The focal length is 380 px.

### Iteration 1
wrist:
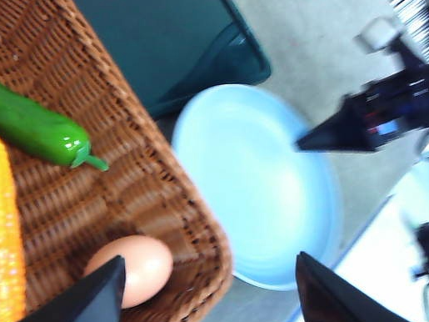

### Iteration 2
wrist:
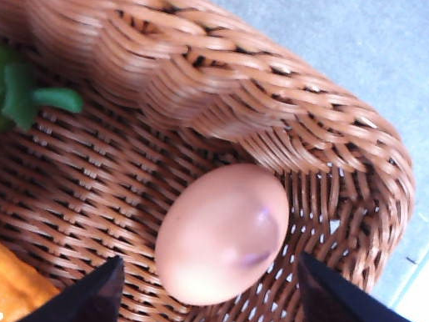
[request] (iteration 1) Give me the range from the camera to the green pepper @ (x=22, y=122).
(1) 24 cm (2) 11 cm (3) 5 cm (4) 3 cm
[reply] 1
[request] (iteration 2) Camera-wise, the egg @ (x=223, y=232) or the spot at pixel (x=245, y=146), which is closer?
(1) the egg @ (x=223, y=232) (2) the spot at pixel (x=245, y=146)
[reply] 1
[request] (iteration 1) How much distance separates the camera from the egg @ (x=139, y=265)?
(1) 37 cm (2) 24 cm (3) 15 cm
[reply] 2
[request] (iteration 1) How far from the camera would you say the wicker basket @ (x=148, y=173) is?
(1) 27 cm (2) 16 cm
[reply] 1
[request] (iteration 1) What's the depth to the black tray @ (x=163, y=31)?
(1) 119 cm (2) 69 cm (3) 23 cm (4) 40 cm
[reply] 4
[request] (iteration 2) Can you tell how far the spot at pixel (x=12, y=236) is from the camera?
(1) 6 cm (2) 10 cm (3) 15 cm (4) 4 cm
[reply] 3
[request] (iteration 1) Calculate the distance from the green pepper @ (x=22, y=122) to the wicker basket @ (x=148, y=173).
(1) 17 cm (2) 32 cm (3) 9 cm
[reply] 3
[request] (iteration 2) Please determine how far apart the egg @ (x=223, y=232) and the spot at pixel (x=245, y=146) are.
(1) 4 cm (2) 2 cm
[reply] 1
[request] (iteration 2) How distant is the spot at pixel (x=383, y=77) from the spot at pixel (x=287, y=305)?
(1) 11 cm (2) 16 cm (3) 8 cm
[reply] 1
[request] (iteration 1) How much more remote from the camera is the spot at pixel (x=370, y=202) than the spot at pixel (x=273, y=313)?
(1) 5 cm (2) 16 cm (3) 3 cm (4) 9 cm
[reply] 2
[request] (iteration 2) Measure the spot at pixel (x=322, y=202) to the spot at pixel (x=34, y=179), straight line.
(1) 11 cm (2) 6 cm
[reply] 1
